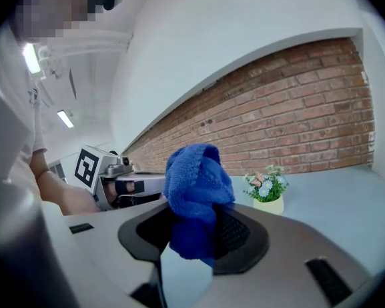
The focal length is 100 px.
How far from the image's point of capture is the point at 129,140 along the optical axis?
1885mm

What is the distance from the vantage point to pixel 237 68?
0.452 m

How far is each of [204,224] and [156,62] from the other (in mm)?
1095

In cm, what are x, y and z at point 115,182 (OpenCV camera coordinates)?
(-12.7, 4.7, 14.1)

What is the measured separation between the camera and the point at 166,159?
1.346 meters

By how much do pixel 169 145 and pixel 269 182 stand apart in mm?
1064

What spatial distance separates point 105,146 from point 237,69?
202.02 inches

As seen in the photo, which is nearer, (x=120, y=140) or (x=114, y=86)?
(x=114, y=86)

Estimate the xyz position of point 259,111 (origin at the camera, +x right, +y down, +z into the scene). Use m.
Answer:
(0.376, -0.238, 0.480)

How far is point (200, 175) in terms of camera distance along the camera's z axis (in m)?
0.088

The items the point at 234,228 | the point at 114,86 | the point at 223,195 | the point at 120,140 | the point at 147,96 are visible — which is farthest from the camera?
the point at 120,140

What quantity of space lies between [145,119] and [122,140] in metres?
1.722

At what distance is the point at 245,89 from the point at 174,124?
71.1 centimetres

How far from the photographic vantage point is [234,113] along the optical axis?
0.581m

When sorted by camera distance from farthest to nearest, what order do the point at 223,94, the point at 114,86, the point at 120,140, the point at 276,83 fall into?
the point at 120,140 → the point at 114,86 → the point at 223,94 → the point at 276,83

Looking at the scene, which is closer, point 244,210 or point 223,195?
point 244,210

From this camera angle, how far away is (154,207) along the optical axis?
77 millimetres

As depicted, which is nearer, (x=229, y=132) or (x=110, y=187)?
(x=110, y=187)

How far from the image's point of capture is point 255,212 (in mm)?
66

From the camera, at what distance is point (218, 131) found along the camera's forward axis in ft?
2.306

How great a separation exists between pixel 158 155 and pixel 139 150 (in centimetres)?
87.6

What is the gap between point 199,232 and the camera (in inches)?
3.06

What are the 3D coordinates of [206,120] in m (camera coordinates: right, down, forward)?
(0.106, -0.250, 0.738)
